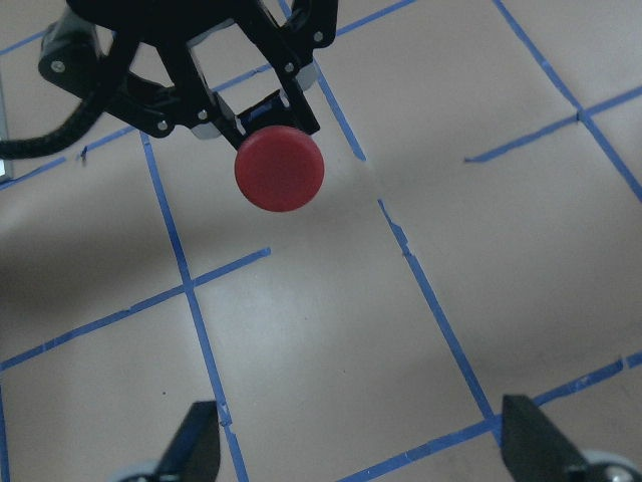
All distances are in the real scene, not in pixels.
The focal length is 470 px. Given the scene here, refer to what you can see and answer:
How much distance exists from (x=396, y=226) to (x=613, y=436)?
10.86 inches

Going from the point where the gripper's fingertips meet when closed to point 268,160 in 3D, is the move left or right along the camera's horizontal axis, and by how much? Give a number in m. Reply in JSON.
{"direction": "left", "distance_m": 0.038}

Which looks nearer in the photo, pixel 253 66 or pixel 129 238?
pixel 129 238

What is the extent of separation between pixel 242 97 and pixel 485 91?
0.982ft

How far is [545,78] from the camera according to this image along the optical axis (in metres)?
0.537

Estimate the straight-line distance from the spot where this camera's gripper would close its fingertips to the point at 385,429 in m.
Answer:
0.311

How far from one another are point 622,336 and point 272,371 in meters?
0.337

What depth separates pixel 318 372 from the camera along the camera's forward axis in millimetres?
471

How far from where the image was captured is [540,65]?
0.544 metres

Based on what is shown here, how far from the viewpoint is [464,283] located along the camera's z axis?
1.559 ft

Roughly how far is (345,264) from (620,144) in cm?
32.0

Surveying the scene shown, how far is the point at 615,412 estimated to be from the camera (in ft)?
1.358

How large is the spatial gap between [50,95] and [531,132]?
2.110 feet

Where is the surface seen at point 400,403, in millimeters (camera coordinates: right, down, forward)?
(75, 155, 448)

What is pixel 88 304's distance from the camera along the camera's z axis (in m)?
0.543

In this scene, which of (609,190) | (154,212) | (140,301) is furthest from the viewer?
(154,212)

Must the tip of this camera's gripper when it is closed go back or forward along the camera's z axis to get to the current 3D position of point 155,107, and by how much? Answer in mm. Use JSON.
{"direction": "forward", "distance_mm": 74}

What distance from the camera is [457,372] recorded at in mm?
449

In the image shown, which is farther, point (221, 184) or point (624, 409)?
point (221, 184)

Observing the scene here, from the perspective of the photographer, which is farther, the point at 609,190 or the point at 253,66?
the point at 253,66

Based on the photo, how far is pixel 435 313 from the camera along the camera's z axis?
18.51 inches

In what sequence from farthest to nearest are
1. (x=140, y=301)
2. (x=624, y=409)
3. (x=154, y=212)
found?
(x=154, y=212), (x=140, y=301), (x=624, y=409)

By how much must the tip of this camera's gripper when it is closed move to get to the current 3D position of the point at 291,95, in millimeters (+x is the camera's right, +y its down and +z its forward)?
(-28, -133, 84)

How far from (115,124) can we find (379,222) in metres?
0.383

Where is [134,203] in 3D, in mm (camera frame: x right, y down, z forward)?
(-233, -47, 578)

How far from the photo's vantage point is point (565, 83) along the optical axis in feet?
1.741

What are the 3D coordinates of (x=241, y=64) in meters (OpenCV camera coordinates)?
(-0.109, -0.235, 0.622)
